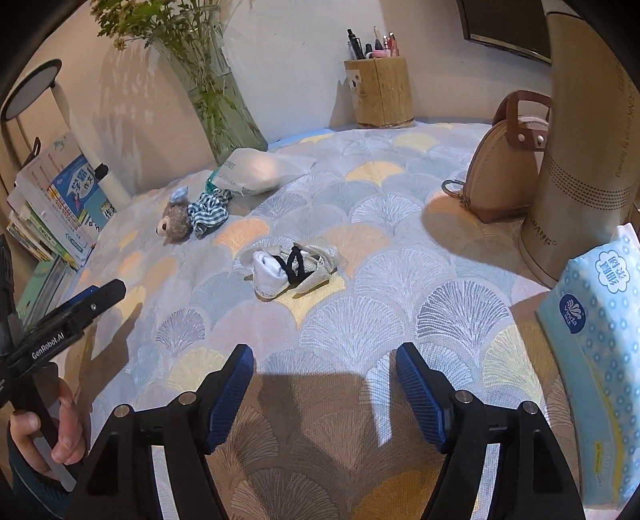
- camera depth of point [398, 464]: 9 cm.
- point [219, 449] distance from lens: 11 cm.
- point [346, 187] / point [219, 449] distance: 23 cm.
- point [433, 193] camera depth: 19 cm.
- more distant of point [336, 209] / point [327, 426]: Point [336, 209].
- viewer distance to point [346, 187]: 22 cm.
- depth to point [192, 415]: 6 cm.
